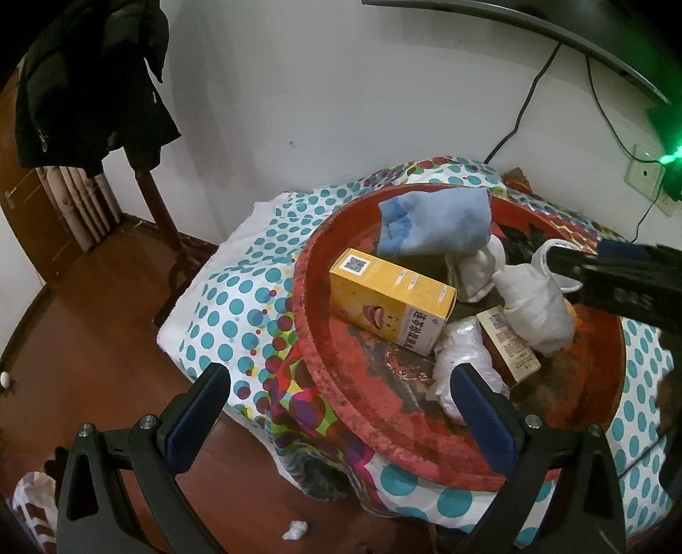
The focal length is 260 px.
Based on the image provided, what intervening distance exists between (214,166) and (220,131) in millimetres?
150

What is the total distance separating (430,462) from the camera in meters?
0.106

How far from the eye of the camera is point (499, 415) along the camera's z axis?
6.6 cm

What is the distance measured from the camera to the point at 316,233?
0.235 metres

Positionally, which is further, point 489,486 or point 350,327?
point 350,327

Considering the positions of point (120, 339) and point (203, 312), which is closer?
point (203, 312)

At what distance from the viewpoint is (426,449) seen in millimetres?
141

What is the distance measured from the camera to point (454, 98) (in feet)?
1.114

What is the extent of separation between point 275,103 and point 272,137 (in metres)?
0.099

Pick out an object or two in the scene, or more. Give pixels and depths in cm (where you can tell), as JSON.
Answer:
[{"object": "dark jacket", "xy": [85, 85]}, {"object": "crumpled clear plastic bag", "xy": [460, 347]}, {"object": "white scrap", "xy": [296, 531]}, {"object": "small beige box", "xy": [510, 345], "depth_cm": 15.7}, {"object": "yellow box", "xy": [392, 298], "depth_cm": 16.5}, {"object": "dotted cloth", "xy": [230, 307], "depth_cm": 36.6}]

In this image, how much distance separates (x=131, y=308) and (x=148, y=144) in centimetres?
99.1

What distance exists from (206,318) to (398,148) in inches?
18.59

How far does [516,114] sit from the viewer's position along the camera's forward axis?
0.983 ft

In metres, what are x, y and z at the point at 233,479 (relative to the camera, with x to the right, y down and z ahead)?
(-0.328, 0.588, 0.605)

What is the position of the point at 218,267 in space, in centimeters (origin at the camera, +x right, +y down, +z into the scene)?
(-23.8, -4.1, 47.7)

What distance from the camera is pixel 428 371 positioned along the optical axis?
0.181 meters

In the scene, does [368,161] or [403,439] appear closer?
[403,439]

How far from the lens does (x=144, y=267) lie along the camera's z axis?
1.245 meters
